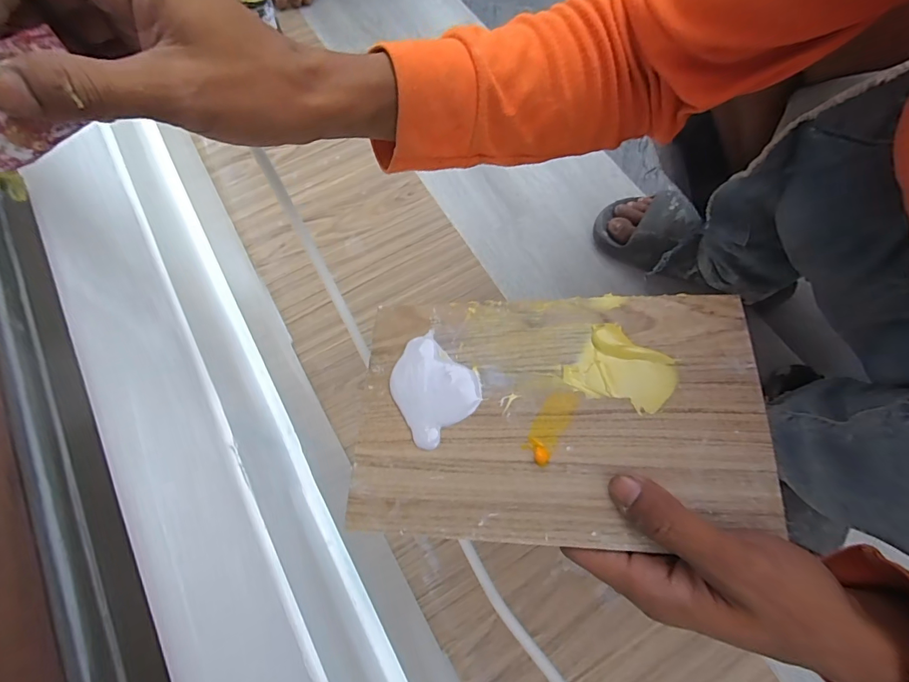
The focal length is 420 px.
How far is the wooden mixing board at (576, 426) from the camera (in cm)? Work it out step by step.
Edges: (357, 431), (769, 429)
Physical size: about 25.9 cm
Size in pixels = sqrt((769 - 357)^2 + (431 - 429)^2) = 412 px
Depth = focal length * physical size / size in pixels = 420 * 25.9 / 412 = 26.4 cm
